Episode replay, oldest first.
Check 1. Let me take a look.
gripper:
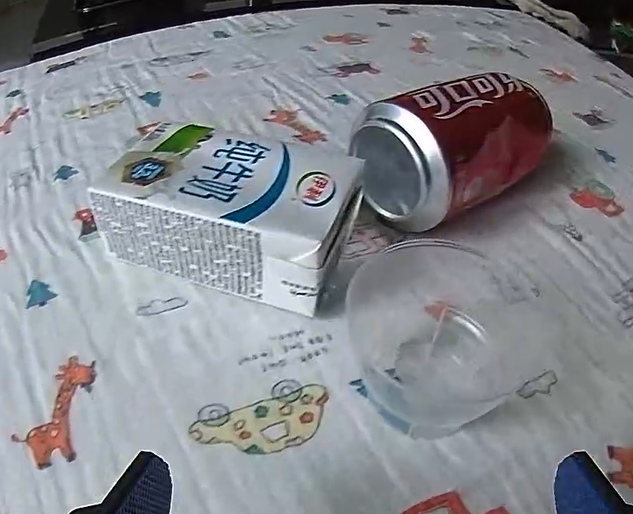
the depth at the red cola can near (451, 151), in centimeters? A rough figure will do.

20

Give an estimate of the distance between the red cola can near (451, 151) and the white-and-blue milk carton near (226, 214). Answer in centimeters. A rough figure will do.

10

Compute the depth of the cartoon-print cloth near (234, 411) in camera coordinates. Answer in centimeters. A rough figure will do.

17

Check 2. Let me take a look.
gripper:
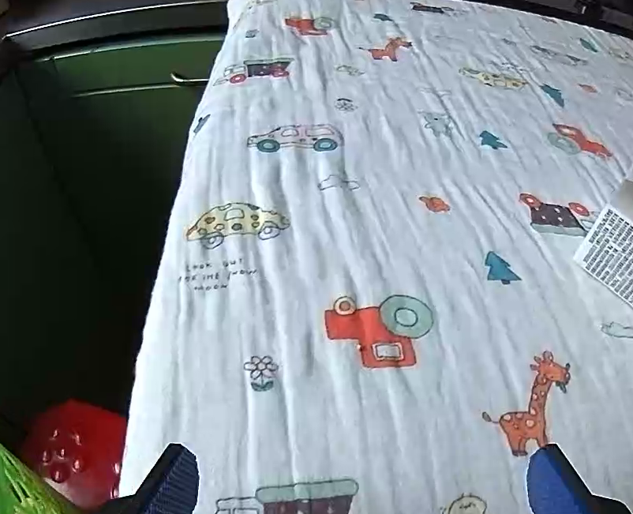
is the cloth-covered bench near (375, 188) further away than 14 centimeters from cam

yep

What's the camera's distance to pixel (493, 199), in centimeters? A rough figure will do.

25

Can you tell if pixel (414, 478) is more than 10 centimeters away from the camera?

yep

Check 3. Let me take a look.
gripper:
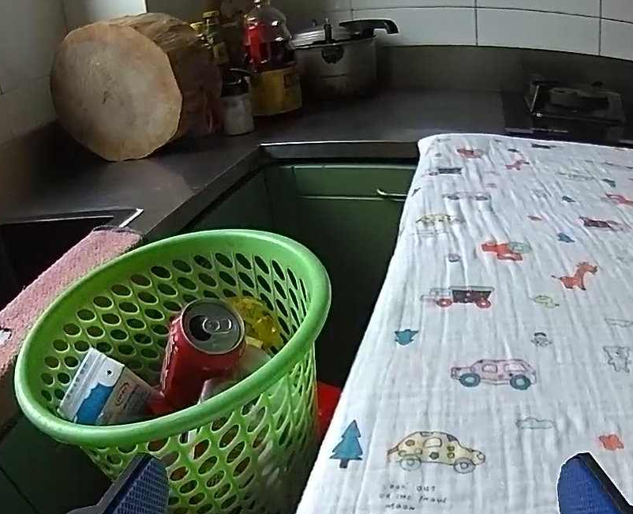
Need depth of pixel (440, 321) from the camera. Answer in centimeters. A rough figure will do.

34

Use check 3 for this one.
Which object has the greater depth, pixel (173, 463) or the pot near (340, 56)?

pot near (340, 56)

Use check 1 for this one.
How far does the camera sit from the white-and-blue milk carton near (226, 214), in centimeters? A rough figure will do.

18

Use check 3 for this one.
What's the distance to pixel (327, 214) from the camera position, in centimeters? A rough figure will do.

91

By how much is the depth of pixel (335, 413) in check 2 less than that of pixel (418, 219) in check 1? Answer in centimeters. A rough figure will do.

5

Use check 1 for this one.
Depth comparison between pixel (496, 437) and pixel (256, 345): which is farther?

pixel (256, 345)

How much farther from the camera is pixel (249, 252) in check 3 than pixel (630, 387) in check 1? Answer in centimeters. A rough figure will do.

29

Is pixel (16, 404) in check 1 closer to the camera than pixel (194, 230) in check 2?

yep

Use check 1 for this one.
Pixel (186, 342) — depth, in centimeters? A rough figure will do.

19

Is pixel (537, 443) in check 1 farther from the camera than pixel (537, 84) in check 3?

nope

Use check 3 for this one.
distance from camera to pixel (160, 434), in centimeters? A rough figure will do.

26

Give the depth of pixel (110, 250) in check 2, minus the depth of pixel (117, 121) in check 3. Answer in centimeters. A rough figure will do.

-14

